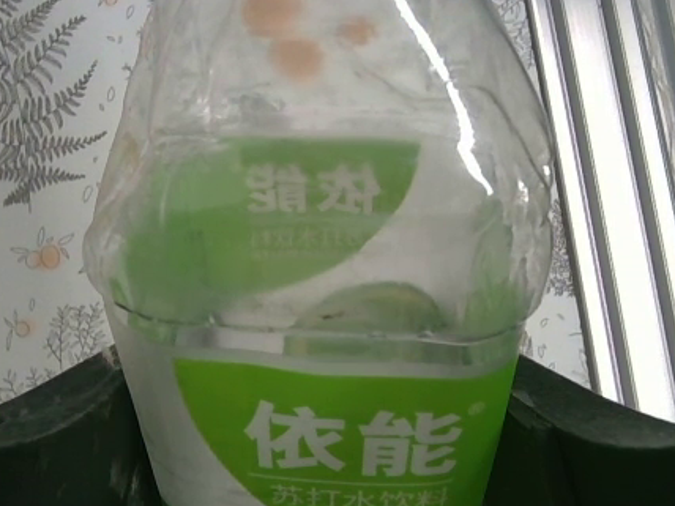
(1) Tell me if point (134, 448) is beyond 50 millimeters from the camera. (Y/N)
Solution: Y
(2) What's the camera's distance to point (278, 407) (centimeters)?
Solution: Close to 7 centimeters.
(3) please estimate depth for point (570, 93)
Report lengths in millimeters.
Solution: Roughly 356 millimeters from the viewpoint.
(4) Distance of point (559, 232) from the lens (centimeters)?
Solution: The depth is 35 centimeters.
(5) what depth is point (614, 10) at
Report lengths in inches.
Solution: About 14 inches.
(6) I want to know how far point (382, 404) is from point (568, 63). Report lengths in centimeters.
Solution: It comes to 34 centimeters.
